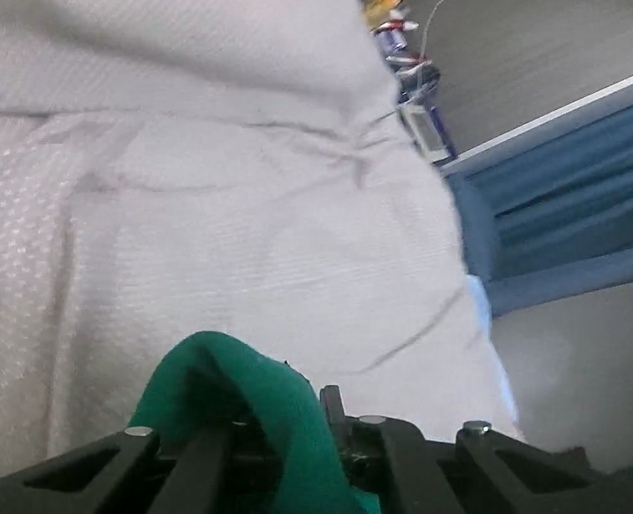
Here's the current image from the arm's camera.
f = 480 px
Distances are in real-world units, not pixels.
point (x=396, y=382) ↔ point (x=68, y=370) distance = 31.7 cm
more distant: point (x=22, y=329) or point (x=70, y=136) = point (x=70, y=136)
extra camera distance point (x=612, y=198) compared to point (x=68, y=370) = 158.6 cm
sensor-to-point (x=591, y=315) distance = 190.4 cm
